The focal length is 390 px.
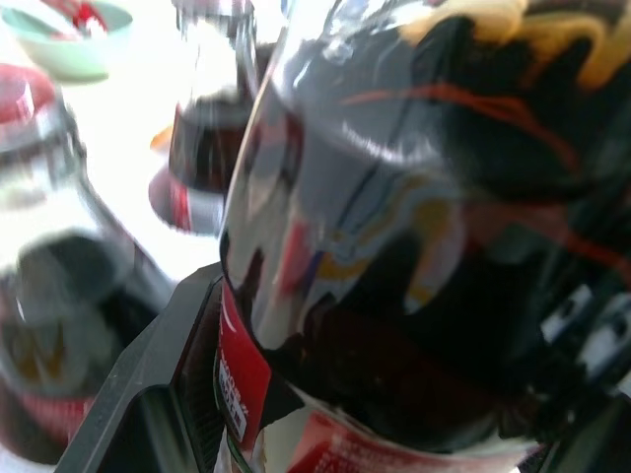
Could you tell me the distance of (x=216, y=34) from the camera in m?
0.137

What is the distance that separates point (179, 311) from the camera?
69mm

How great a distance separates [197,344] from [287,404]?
19mm

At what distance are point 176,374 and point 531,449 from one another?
0.195 feet

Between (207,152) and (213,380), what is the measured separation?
0.114m

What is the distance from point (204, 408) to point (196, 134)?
119 millimetres

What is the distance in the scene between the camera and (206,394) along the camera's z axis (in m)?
0.067

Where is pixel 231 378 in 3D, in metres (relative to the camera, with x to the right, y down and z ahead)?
(-0.014, 0.023, 0.063)

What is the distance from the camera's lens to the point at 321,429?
0.184ft

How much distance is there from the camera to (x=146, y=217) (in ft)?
0.563

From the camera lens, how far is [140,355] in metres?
0.062

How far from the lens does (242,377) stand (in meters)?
0.061

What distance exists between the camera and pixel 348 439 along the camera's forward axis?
0.184 ft

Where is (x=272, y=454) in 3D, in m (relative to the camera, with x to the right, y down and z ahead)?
(-0.007, 0.034, 0.061)

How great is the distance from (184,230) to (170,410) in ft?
0.394

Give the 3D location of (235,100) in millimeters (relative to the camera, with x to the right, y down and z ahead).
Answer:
(-32, -56, 156)

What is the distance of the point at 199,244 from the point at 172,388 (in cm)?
11.3

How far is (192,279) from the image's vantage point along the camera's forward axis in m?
0.077
